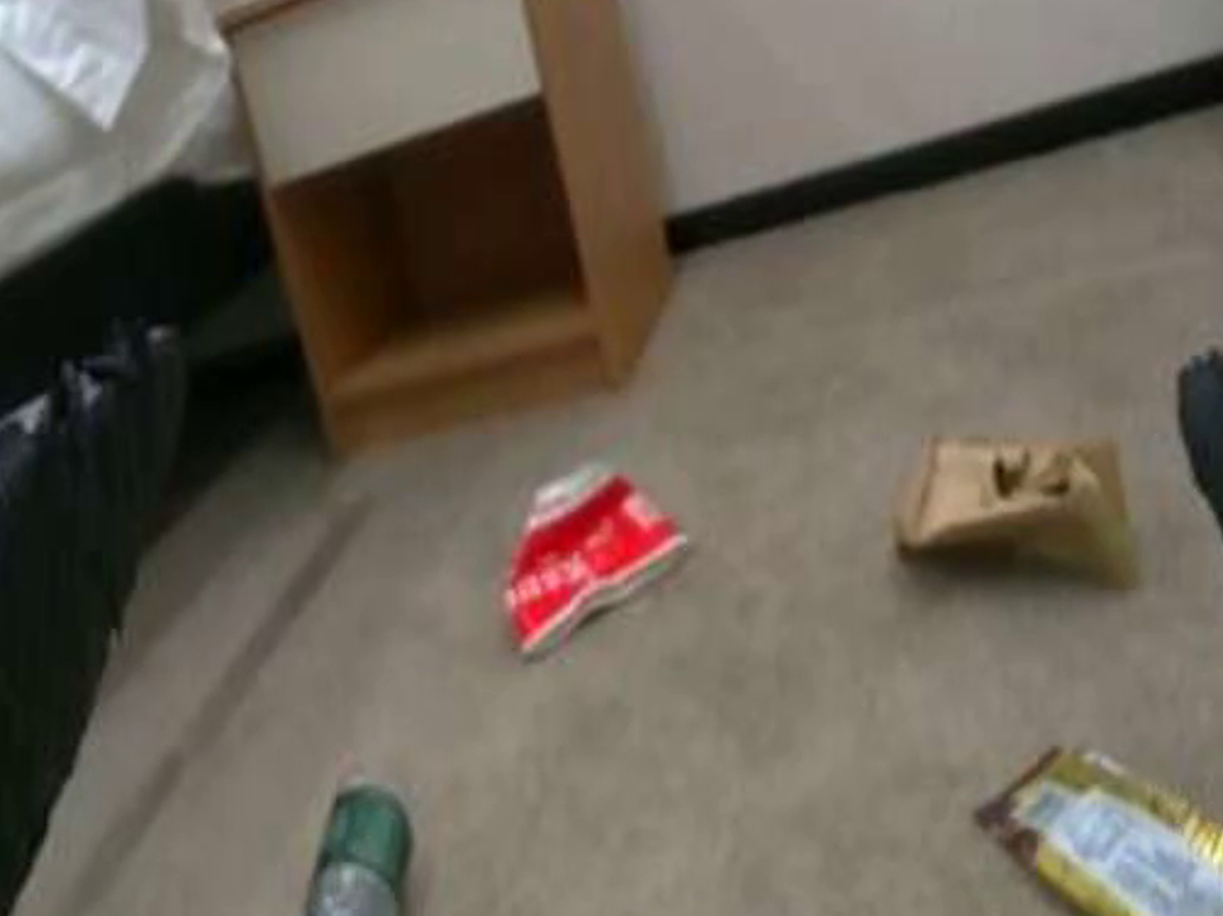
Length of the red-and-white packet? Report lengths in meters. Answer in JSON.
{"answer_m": 0.146}
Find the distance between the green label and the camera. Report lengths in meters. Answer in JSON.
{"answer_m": 0.751}
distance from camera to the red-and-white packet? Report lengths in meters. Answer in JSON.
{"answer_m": 1.036}
